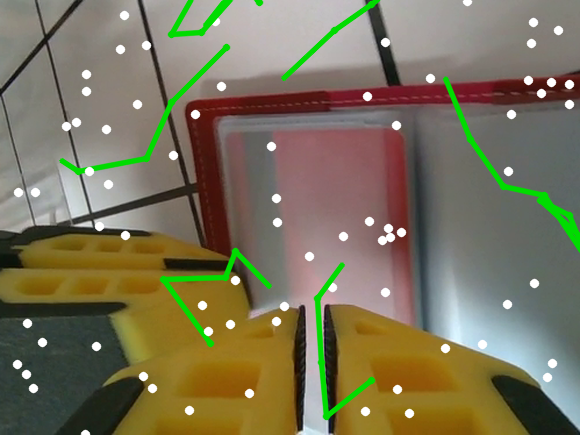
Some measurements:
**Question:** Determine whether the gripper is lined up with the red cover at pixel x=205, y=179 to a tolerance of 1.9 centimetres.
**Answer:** No

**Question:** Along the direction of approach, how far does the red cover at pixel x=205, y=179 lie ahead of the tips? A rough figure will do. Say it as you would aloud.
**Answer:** Seven centimetres

